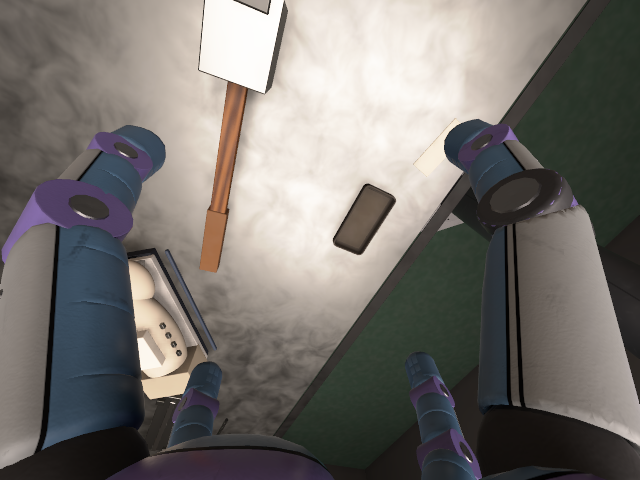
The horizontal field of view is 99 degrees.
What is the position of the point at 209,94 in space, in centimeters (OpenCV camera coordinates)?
(-17.2, -22.6, 42.8)

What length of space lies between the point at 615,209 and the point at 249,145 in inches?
80.74

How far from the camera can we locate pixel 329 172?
502 mm

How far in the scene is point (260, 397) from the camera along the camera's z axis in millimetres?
803

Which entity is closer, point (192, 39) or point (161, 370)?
point (192, 39)

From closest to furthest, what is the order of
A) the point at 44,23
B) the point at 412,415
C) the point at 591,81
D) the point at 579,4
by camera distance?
1. the point at 44,23
2. the point at 579,4
3. the point at 591,81
4. the point at 412,415

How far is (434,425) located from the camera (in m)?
0.15

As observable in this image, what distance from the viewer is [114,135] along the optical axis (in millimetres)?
105

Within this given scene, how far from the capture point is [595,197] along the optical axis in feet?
4.85

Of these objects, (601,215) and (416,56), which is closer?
(416,56)

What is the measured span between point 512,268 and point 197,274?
60.6cm

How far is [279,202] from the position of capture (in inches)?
20.54

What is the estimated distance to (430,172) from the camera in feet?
1.69

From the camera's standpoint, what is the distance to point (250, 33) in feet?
1.05

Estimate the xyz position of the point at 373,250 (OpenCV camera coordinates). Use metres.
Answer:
(0.115, 0.023, 0.591)

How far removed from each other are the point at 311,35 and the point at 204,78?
17.2cm

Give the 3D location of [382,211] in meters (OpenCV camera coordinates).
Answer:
(0.124, -0.056, 0.545)

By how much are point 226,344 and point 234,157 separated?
0.48 metres

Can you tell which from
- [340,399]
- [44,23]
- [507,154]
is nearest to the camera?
[507,154]

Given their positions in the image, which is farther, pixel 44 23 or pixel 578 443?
pixel 44 23

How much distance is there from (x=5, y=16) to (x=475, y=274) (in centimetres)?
194.6

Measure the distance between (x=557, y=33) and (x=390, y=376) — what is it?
213.5 cm

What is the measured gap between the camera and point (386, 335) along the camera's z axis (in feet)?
6.09
